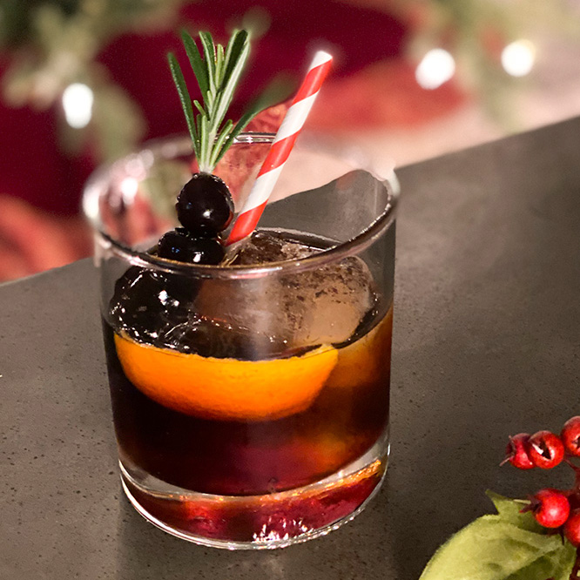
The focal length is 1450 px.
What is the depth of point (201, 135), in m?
0.42
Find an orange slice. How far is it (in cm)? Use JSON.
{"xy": [226, 381], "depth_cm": 38.4}
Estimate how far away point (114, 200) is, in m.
0.42
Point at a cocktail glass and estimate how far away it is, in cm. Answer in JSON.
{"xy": [247, 346], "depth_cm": 38.5}
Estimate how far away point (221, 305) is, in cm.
38.3
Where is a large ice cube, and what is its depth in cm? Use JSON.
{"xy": [290, 297], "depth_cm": 38.8}
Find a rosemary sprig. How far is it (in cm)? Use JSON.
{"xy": [216, 93], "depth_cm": 42.4}
